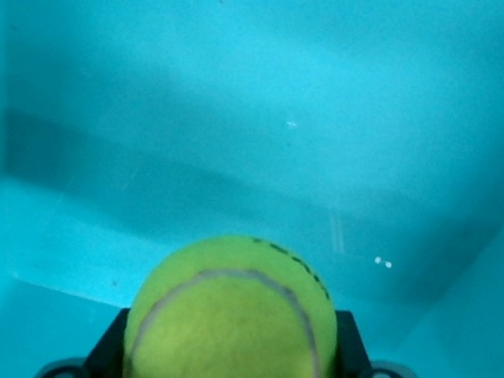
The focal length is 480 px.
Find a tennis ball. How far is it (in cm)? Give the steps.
Pixel: (233, 336)
Endpoints: (124, 344), (335, 344)
Size in pixels = 335 - 124 = 211 px
True size ≈ 5.7 cm
Depth = focal length * true size / size in pixels = 480 * 5.7 / 211 = 13.0 cm
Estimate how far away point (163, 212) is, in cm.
22.5
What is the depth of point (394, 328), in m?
0.269
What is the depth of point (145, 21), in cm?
16.9
